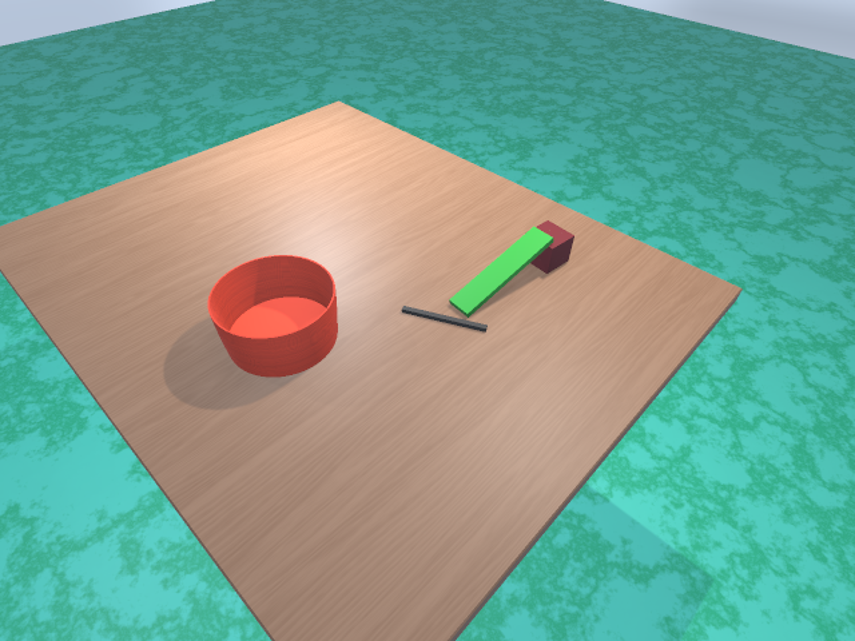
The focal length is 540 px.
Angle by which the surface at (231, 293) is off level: 87 degrees
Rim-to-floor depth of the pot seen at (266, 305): 3.1 inches
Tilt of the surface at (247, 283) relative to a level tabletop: 86 degrees
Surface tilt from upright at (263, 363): 5 degrees
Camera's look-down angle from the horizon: 45 degrees
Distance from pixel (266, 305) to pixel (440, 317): 10.7 inches
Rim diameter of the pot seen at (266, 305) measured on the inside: 6.6 inches
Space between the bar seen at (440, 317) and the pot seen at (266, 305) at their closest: 4.0 inches
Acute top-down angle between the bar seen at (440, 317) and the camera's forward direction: 73 degrees
